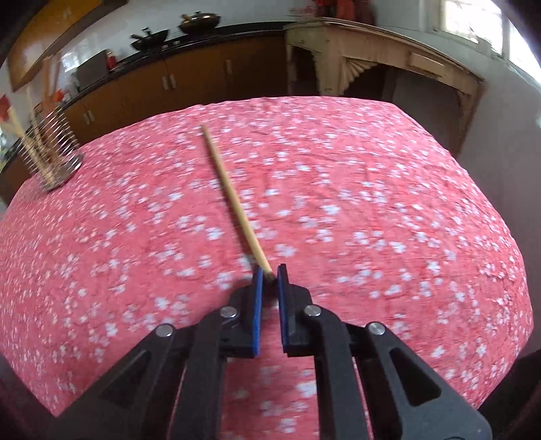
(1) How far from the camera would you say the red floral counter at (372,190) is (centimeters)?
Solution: 17.1 cm
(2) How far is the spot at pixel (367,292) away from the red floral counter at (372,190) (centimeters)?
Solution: 9.8 cm
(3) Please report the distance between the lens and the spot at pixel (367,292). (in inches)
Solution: 4.5 in
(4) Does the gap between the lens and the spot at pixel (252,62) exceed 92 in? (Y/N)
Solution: N
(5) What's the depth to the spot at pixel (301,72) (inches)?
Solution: 38.9 in
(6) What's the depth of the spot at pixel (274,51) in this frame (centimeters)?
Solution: 93.8 cm
